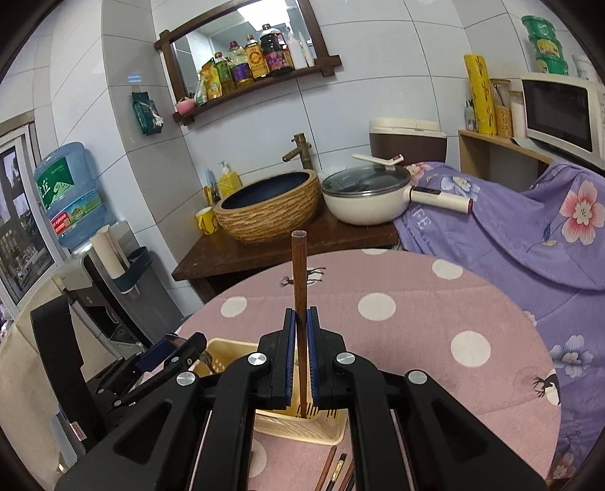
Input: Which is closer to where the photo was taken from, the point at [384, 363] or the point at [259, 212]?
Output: The point at [384, 363].
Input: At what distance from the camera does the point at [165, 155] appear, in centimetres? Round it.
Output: About 80cm.
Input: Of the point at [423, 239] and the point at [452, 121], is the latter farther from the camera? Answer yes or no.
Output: Yes.
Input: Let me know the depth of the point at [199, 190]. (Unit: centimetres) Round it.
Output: About 104cm.
